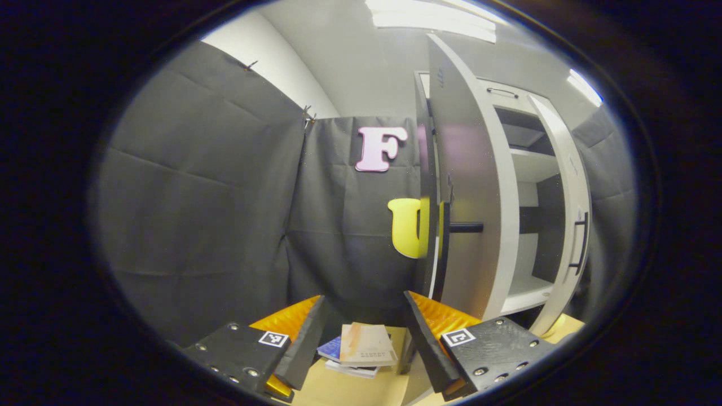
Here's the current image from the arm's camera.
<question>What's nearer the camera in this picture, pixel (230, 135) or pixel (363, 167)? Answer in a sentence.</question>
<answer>The nearer to the camera, of pixel (230, 135) and pixel (363, 167), is pixel (230, 135).</answer>
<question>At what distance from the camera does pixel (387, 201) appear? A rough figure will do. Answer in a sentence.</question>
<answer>The estimated depth of pixel (387, 201) from the camera is 0.95 m.</answer>
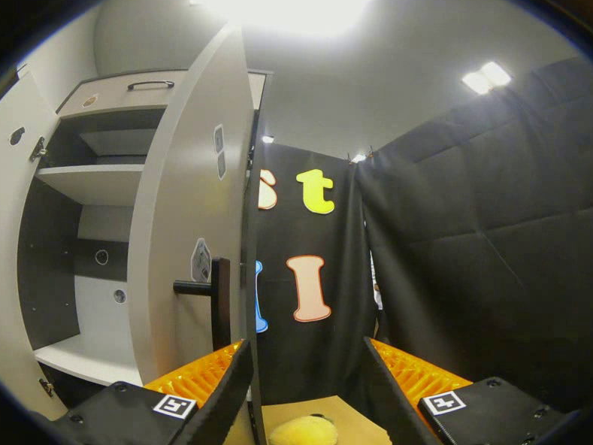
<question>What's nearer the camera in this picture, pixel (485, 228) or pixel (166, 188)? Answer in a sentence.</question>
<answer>The nearer to the camera, of pixel (485, 228) and pixel (166, 188), is pixel (166, 188).</answer>
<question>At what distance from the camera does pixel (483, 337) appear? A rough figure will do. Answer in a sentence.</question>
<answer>The estimated depth of pixel (483, 337) from the camera is 0.48 m.</answer>
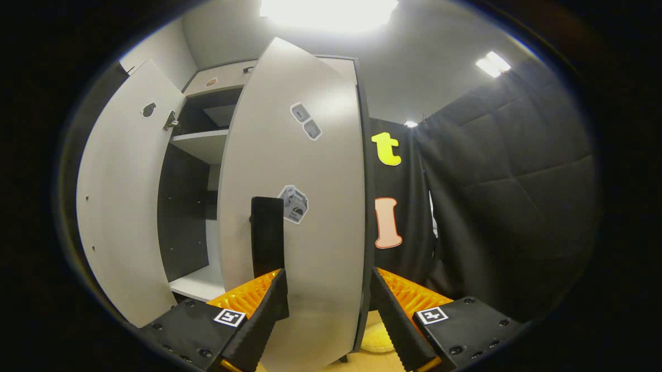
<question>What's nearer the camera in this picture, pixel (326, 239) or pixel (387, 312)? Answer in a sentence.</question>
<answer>The nearer to the camera, of pixel (326, 239) and pixel (387, 312), is pixel (387, 312).</answer>
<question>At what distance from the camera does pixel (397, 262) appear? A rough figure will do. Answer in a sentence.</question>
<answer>The estimated depth of pixel (397, 262) from the camera is 0.83 m.</answer>
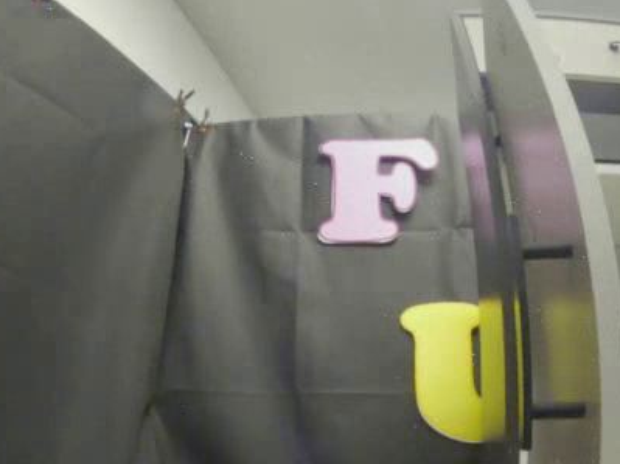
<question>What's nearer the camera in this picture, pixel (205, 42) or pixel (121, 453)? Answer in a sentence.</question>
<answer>The nearer to the camera, of pixel (205, 42) and pixel (121, 453), is pixel (121, 453).</answer>
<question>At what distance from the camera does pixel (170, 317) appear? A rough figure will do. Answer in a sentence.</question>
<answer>The estimated depth of pixel (170, 317) from the camera is 1.09 m.</answer>
